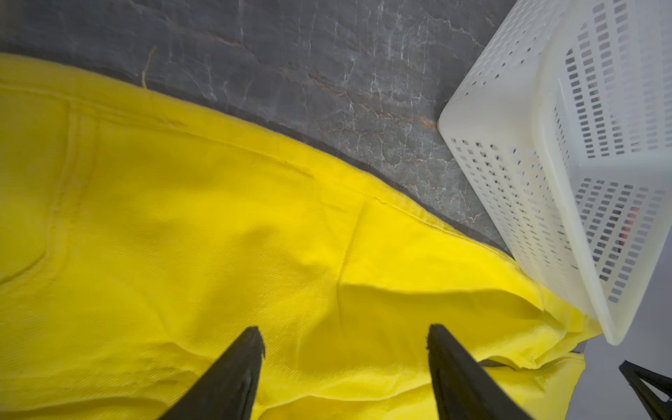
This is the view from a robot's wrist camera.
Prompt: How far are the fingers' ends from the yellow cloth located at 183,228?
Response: About 11.0 centimetres from the yellow cloth located at 183,228.

